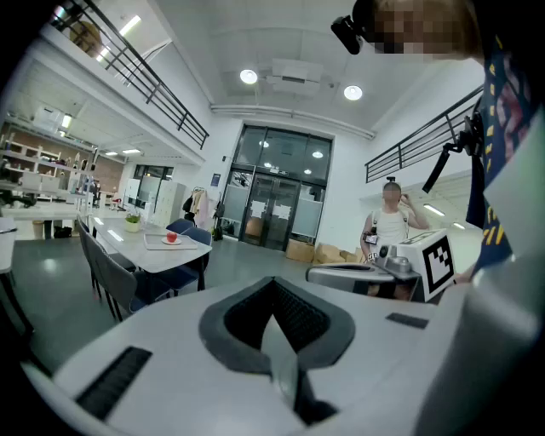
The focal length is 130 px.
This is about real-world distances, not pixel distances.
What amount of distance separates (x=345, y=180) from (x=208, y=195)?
470.9cm

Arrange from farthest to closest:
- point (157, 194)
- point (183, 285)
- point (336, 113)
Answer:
point (157, 194) > point (336, 113) > point (183, 285)

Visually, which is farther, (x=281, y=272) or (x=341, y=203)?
(x=341, y=203)

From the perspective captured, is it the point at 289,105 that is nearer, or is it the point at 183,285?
the point at 183,285

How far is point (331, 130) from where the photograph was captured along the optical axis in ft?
13.162

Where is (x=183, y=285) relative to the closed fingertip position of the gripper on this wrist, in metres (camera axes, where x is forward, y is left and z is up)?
(0.746, 0.716, -0.502)

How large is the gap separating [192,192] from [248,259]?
294.1cm

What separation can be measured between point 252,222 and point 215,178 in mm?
2081

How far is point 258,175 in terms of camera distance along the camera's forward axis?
14.908ft

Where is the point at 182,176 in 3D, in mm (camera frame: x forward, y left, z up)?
(4447, 3522, 1615)

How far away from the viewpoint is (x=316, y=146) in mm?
4442

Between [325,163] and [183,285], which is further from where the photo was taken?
[325,163]

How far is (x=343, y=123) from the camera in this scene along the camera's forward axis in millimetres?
3537

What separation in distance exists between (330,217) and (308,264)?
1689mm

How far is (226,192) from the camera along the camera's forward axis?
4596 millimetres

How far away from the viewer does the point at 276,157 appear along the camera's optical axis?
4.543 metres

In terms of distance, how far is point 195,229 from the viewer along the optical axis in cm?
126.4

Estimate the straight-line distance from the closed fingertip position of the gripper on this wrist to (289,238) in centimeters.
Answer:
419.5

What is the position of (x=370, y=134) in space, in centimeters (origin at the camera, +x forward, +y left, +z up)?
(350.2, -358.4, 296.4)

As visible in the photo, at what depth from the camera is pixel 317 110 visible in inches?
140.22

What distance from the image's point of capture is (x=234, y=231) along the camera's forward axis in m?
4.545

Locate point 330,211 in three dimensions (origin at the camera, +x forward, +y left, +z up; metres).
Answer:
(4.055, -1.975, 0.184)

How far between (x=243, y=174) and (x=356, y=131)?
14.543 ft

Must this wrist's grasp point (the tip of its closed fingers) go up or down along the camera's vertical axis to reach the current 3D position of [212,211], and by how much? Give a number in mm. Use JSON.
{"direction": "up", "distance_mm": 230}

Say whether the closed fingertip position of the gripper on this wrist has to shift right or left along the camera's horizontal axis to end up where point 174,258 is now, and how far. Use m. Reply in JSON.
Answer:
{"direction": "left", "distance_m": 0.606}

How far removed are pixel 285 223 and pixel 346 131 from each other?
405.2cm

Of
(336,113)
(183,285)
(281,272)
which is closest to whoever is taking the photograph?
(183,285)
